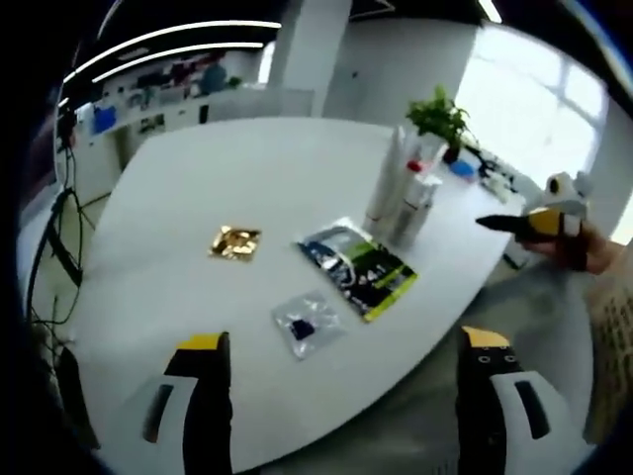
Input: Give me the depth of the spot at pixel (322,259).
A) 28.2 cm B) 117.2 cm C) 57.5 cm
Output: A
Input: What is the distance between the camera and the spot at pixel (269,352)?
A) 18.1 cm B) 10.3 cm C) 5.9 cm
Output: A
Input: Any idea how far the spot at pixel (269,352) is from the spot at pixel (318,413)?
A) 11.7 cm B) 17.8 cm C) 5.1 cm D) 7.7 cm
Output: D
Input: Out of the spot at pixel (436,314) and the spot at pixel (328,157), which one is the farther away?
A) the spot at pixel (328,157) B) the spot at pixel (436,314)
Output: A
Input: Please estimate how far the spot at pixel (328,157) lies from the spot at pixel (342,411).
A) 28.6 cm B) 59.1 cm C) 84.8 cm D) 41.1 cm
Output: B
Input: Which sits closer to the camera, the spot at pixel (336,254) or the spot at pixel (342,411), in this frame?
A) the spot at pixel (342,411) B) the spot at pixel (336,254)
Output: A
